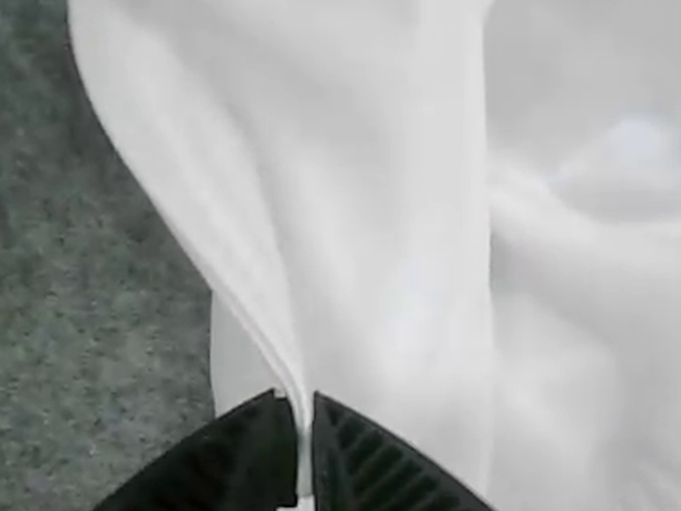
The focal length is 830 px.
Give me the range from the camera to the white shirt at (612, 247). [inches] 6.4 in, roughly.
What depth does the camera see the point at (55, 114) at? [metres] Around 0.152 m.
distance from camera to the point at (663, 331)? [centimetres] About 16.5 cm.
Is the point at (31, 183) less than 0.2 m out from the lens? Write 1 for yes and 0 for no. 1
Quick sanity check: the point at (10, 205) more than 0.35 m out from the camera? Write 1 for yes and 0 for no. 0
